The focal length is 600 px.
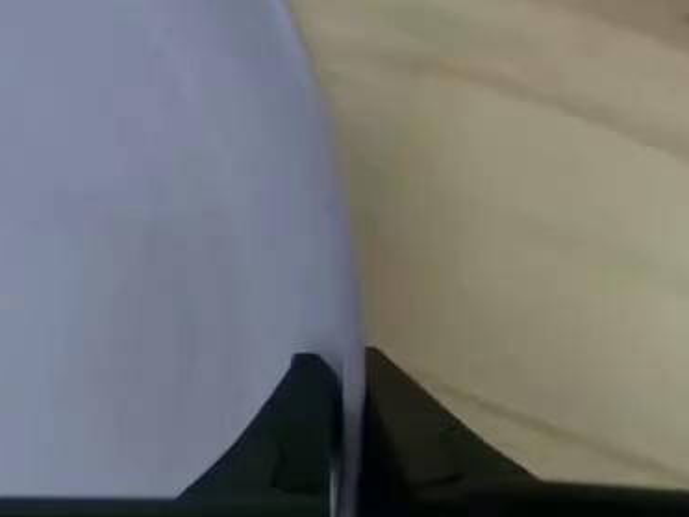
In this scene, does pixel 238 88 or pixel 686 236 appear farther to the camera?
pixel 686 236

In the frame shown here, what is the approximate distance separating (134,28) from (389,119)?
5.5 cm

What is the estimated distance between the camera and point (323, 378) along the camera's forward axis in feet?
0.301

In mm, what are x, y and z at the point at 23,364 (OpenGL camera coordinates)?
(-77, -25, -134)

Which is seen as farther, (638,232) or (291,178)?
(638,232)

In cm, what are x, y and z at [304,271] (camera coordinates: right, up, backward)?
(-0.8, -0.3, -11.4)

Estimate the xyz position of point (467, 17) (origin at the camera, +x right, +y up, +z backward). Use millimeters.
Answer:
(24, 48, -124)

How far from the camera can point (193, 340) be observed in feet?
0.423

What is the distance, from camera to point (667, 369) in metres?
0.140

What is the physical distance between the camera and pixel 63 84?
12.2 cm

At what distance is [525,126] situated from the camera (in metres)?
0.128

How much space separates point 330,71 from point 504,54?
0.114 ft

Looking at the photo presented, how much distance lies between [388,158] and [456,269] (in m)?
0.028

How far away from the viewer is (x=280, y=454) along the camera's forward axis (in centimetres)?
6.6

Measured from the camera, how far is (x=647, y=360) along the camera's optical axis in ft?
0.457

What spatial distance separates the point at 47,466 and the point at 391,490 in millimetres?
107

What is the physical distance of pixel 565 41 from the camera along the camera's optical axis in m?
0.126

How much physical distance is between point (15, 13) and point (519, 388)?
13.6 cm

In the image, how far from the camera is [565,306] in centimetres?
13.6
